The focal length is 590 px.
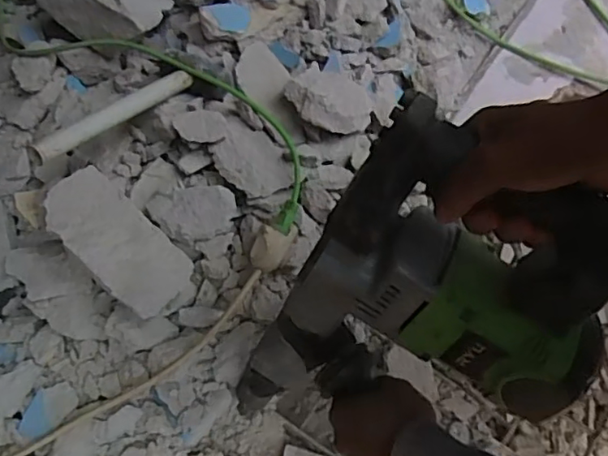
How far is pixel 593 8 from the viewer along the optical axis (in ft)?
3.19

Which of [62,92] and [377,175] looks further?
[62,92]

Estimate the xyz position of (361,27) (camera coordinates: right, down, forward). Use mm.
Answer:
(85, -298, 869)

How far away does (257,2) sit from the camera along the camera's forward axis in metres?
0.90

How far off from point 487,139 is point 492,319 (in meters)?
0.14

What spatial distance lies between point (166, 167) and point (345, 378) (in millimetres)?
405

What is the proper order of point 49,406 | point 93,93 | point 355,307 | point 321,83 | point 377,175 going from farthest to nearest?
point 93,93, point 321,83, point 49,406, point 355,307, point 377,175

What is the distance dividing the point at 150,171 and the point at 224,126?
11.9cm

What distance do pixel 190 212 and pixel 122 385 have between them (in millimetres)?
234

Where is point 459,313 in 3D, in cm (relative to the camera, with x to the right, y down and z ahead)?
(11.7, 6.5, 44.4)

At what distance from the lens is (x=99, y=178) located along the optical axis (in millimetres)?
767

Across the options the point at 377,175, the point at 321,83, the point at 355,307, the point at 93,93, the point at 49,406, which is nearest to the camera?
the point at 377,175

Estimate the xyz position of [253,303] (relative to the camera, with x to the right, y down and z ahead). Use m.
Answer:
(-0.063, 0.095, 0.734)

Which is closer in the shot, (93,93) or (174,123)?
(174,123)

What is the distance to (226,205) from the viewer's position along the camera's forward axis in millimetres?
747

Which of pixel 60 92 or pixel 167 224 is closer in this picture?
pixel 167 224

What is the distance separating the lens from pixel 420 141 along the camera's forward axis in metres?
0.40

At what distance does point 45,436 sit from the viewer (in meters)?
0.69

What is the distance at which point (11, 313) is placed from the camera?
0.82m

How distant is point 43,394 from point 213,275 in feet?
0.84

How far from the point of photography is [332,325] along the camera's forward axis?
0.56 m

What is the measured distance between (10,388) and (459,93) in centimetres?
74.3

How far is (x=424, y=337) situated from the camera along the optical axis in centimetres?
47.2
